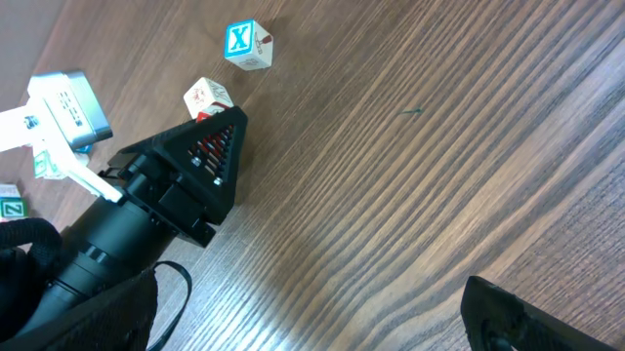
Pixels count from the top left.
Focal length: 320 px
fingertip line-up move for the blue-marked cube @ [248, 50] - 0.052 meters to the left, 0.057 meters up
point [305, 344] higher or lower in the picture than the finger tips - lower
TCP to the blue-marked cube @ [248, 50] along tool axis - 0.207 meters
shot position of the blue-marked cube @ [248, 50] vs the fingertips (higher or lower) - higher
